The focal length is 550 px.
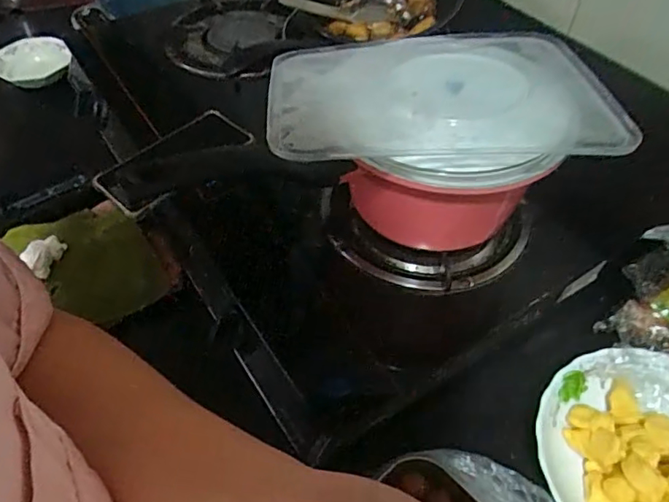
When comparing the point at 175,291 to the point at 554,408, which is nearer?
the point at 554,408

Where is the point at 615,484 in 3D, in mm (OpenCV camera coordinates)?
(220, 182, 429)

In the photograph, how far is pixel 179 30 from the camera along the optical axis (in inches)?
29.94

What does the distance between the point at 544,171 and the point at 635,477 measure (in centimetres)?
24.7

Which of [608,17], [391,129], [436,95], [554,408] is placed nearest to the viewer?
[391,129]

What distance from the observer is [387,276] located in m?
0.498

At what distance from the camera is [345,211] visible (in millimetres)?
494

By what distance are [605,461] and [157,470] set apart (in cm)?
36.8

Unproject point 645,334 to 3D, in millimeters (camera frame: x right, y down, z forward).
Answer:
(272, 73, 480)

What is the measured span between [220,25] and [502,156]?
22.48 inches

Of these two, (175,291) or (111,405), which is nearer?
(111,405)

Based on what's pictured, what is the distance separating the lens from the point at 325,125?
378 mm

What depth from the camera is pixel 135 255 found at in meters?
0.599

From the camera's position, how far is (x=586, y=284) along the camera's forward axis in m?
0.562

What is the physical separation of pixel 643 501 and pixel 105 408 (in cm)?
40.8

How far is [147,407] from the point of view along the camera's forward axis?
0.264 metres

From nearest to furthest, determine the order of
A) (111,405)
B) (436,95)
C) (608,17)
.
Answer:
1. (111,405)
2. (436,95)
3. (608,17)

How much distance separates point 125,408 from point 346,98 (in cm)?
26.1

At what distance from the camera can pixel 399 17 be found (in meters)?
0.605

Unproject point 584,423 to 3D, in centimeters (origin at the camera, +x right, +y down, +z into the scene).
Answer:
(21.1, 14.6, 46.4)

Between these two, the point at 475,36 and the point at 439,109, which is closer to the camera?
the point at 439,109

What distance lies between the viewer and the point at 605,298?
56.6 centimetres

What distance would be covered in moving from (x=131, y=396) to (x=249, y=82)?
52.4 cm
